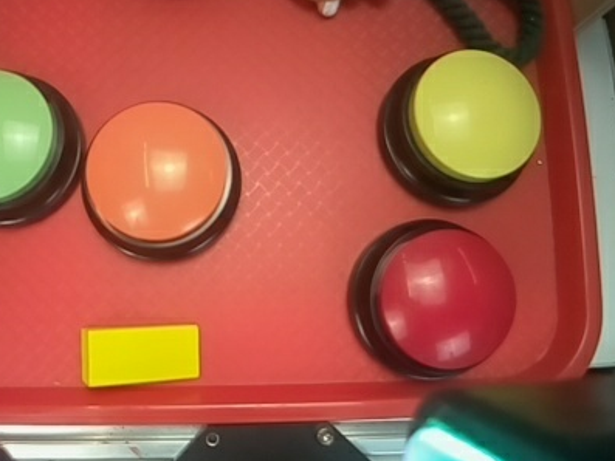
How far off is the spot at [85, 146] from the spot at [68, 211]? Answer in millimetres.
Approx. 39 millimeters.
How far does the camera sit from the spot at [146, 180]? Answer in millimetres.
Approx. 253 millimeters.
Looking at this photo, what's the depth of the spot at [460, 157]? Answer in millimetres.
Approx. 283 millimeters.
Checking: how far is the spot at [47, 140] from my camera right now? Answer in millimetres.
Approx. 246 millimeters.
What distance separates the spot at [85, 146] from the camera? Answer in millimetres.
Approx. 280 millimeters.
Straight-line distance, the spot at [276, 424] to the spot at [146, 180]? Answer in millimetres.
Approx. 144 millimeters.
